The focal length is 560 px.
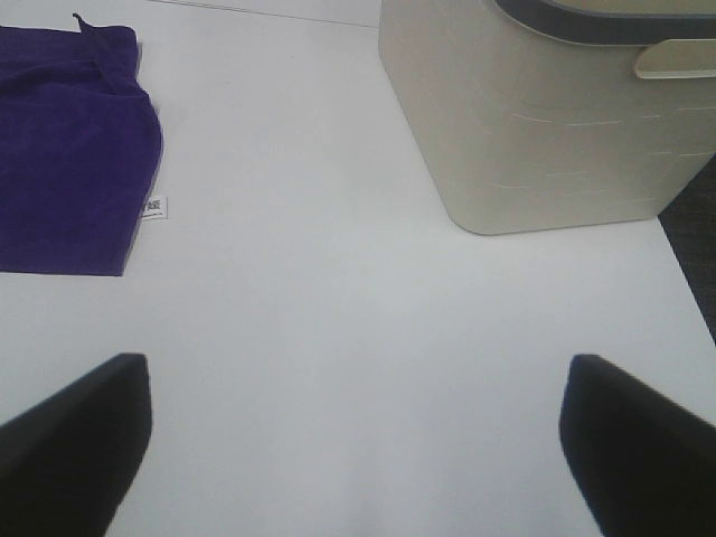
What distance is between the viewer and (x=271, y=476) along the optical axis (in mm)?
348

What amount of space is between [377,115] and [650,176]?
26.2 centimetres

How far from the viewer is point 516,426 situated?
0.379 m

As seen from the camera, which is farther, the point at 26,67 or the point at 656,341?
the point at 26,67

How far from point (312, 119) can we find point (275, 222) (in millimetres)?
144

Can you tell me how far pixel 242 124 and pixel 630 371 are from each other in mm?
408

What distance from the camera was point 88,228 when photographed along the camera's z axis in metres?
0.459

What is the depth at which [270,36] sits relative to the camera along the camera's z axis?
2.174ft

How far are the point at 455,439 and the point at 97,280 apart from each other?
0.952ft

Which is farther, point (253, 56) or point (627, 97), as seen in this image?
point (253, 56)

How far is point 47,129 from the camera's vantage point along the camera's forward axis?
1.672 ft

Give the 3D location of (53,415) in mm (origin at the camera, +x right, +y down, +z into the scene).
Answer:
(-48, 26, 89)

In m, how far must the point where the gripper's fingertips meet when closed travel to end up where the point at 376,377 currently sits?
0.281

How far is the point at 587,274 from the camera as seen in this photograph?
0.468m

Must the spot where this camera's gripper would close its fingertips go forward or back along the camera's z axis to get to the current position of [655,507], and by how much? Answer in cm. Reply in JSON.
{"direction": "back", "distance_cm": 3.1}

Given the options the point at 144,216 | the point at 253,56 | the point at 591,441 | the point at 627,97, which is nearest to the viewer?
the point at 591,441

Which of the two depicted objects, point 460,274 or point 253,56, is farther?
point 253,56

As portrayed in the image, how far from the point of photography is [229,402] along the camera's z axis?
0.378 meters

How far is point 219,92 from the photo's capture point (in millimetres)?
590

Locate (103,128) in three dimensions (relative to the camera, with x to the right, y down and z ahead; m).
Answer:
(-0.233, -0.111, 0.515)

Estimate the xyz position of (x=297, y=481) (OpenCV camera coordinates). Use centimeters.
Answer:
(-3.8, 14.3, 34.7)

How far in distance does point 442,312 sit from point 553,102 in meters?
0.171

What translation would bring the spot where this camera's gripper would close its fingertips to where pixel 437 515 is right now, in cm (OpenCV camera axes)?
(4.8, 12.9, 22.0)

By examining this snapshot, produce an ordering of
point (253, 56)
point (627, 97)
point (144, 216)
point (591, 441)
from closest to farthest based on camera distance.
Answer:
point (591, 441) < point (627, 97) < point (144, 216) < point (253, 56)

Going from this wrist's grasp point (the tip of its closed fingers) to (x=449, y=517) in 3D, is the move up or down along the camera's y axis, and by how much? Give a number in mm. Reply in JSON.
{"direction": "down", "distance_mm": 130}

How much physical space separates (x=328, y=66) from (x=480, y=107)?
10.98 inches

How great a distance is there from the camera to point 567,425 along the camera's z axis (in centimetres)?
11.9
